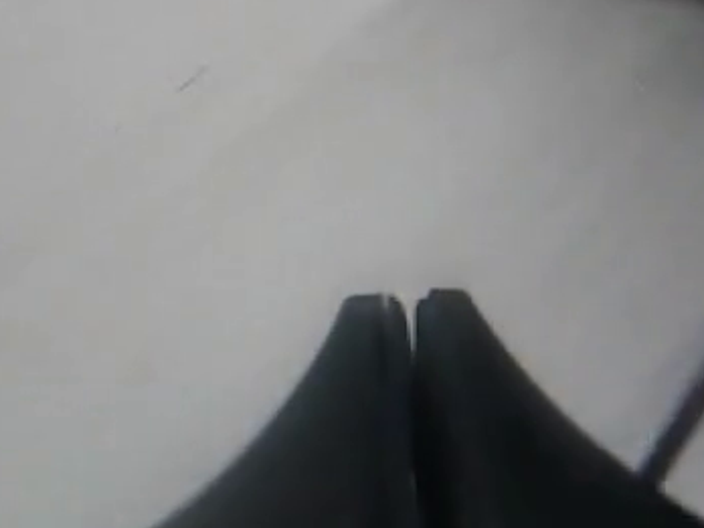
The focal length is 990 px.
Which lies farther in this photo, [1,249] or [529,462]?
[1,249]

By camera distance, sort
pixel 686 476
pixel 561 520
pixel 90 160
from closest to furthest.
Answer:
pixel 561 520 < pixel 686 476 < pixel 90 160

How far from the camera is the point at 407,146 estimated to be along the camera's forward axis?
0.366m

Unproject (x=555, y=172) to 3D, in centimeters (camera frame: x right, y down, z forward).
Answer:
(7.4, -3.3, 35.6)

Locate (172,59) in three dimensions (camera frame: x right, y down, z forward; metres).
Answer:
(-0.071, -0.081, 0.395)

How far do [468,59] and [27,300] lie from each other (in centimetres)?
18.5

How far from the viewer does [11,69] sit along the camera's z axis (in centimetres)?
39.4

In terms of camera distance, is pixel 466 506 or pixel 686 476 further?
pixel 686 476

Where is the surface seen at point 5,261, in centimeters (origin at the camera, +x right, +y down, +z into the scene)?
(-11.6, -0.1, 34.5)

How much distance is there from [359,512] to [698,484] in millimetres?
248

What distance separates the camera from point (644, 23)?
0.395 metres

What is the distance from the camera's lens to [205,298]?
334 mm

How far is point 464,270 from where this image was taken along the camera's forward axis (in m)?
0.336

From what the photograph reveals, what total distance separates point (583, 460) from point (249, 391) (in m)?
0.243

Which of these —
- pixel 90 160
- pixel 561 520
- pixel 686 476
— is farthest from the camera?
pixel 90 160

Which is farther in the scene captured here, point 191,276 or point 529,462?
point 191,276

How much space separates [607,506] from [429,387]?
0.027 meters

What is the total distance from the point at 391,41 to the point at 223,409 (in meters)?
0.166

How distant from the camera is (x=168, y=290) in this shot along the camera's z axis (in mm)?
336

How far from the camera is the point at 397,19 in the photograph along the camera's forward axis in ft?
1.319

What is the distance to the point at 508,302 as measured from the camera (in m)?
0.329

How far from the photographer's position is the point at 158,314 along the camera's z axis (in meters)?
0.332

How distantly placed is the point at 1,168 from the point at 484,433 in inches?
12.55
